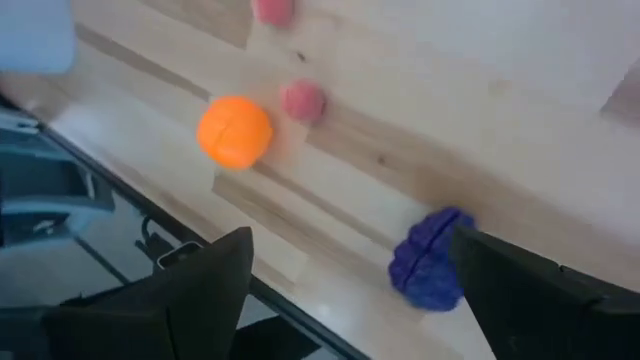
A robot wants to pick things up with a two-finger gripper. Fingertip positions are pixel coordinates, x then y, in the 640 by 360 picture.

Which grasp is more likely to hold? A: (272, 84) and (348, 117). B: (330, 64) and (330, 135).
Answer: A

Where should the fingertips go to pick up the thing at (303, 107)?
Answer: [[307, 66], [310, 135]]

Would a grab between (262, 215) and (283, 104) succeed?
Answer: No

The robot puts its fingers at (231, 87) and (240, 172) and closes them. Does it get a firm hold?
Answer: Yes

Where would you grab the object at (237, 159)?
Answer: [[237, 81], [255, 177]]

